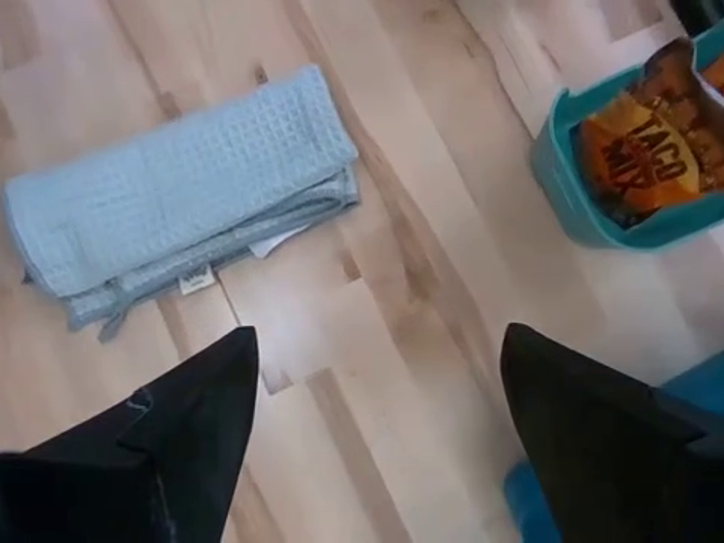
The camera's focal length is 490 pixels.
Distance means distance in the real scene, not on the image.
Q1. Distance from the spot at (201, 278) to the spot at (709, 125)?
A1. Best guess: 28.3 centimeters.

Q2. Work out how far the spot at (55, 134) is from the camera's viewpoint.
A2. Approximately 33.1 centimeters.

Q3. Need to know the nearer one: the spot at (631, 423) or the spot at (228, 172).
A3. It's the spot at (631, 423).

